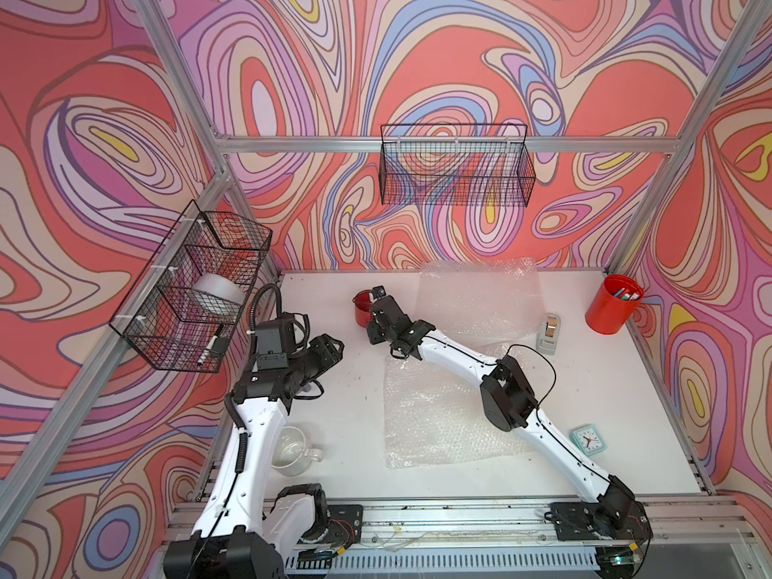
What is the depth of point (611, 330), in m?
1.07
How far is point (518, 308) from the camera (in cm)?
111.7
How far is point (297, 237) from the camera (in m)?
1.15
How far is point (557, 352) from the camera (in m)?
1.02
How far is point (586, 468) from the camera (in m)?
0.66
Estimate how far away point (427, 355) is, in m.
0.77
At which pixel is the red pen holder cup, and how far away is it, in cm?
(611, 310), 98.8 cm
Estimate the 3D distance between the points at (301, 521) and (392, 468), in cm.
25.7
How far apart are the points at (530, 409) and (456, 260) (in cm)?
66.3
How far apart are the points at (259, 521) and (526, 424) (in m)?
0.46
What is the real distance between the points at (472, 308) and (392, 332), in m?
0.39
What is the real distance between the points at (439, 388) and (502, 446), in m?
0.21
